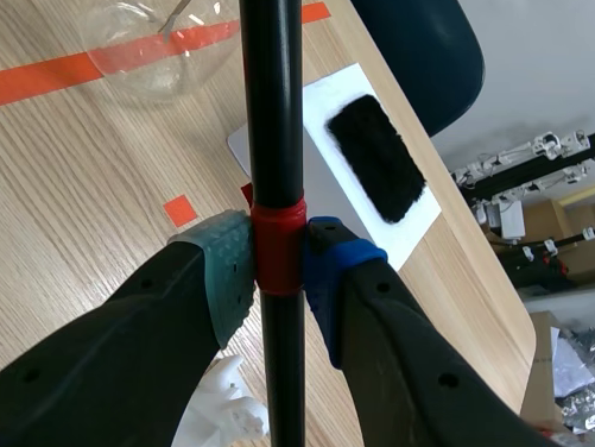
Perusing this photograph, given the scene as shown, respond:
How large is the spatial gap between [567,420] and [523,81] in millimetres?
1301

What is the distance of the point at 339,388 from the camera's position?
38.0 centimetres

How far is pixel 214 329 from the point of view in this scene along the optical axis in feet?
0.35

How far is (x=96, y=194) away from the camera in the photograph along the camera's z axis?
0.974ft

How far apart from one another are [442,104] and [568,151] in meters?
1.25

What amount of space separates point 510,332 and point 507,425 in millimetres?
626

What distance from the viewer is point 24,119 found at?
0.28m

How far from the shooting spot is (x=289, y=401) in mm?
141

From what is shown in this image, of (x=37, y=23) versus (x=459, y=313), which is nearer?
(x=37, y=23)

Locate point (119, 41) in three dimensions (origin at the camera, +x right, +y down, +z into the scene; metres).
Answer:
(-0.128, -0.131, 0.338)

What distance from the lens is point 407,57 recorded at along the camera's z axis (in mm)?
641

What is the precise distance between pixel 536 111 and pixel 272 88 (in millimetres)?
1802

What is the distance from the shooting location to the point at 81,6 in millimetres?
328

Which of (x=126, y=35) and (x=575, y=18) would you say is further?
(x=575, y=18)

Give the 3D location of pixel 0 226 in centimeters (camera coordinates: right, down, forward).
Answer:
(-16.0, 0.2, 25.7)

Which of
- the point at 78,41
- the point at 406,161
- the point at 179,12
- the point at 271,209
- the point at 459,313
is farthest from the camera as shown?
the point at 459,313

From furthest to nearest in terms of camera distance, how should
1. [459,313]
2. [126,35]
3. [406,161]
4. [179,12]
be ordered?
[459,313], [406,161], [126,35], [179,12]

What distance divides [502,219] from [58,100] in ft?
6.55

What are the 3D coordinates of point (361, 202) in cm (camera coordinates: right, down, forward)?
(4.8, -1.6, 34.7)

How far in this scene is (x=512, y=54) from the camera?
4.658ft

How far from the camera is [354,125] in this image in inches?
14.32

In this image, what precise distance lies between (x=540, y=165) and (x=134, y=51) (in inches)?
68.44

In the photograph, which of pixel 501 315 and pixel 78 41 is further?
pixel 501 315
